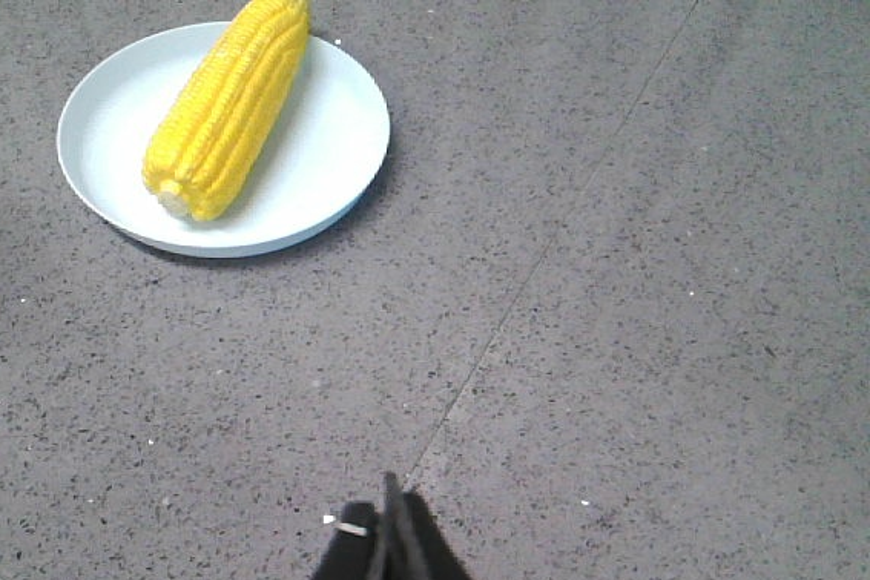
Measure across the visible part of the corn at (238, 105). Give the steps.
Real size ≈ 4.9 cm
Edges: (189, 81), (274, 124)
Apparent size = √((274 − 189)² + (124 − 81)²) = 95 px
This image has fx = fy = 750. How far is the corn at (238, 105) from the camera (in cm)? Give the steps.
Distance = focal length × real size ÷ apparent size = 750 × 4.9 ÷ 95 = 38.7 cm
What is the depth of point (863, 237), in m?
0.428
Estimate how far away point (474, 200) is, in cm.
43.1
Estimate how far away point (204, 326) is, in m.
0.378
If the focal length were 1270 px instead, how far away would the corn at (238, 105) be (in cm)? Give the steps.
Distance = focal length × real size ÷ apparent size = 1270 × 4.9 ÷ 95 = 65.5 cm
